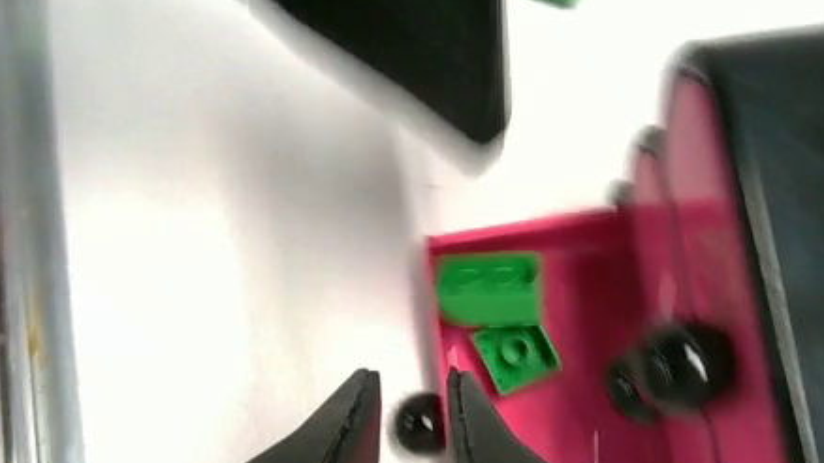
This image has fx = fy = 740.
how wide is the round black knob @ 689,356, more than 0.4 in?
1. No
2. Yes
2
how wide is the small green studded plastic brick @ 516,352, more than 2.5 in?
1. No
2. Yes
1
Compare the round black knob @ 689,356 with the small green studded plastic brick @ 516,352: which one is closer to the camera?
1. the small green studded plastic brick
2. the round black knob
2
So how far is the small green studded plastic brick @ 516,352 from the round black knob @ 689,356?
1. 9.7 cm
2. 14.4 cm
2
